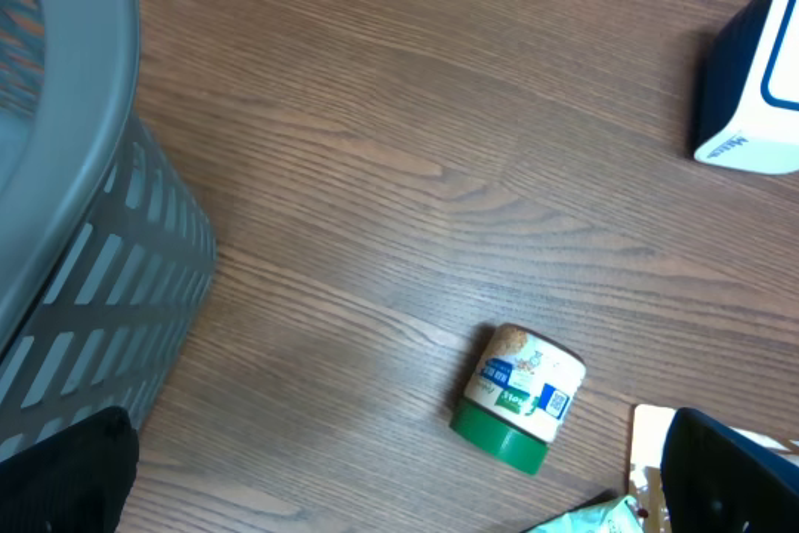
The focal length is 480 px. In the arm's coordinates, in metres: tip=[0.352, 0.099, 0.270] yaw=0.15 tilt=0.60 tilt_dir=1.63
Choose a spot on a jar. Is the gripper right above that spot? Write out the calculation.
Jar: pixel (512, 409)
Going straight down, the gripper lands at: (352, 360)
Gap right in the picture ≈ 0.101 m
Gap up in the picture ≈ -0.026 m
Picture right, in the arm's axes = (cos(yaw), sin(yaw)) = (cos(0.15), sin(0.15)) = (0.989, 0.149)
Picture up, in the arm's axes = (-sin(yaw), cos(yaw)) = (-0.149, 0.989)
Move = gap right × picture right + gap up × picture up = 0.101 × (0.989, 0.149) + (-0.026) × (-0.149, 0.989) = (0.104, -0.011) m
Target = tip + move = (0.352, 0.099) + (0.104, -0.011) = (0.456, 0.088) m
Length of the move = √(0.104² + (-0.011)²) = 0.105 m
Lined up (within 0.02 m)? 0.105 ≥ 0.02, so no
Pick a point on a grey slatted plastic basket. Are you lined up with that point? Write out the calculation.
Grey slatted plastic basket: pixel (58, 239)
Going straight down, the gripper lands at: (352, 360)
Gap right in the picture ≈ -0.066 m
Gap up in the picture ≈ 0.039 m
Picture right, in the arm's axes = (cos(yaw), sin(yaw)) = (cos(0.15), sin(0.15)) = (0.989, 0.149)
Picture up, in the arm's axes = (-sin(yaw), cos(yaw)) = (-0.149, 0.989)
Move = gap right × picture right + gap up × picture up = -0.066 × (0.989, 0.149) + 0.039 × (-0.149, 0.989) = (-0.071, 0.029) m
Target = tip + move = (0.352, 0.099) + (-0.071, 0.029) = (0.281, 0.128) m
Length of the move = √((-0.071)² + 0.029²) = 0.077 m
Lined up (within 0.02 m)? 0.077 ≥ 0.02, so no
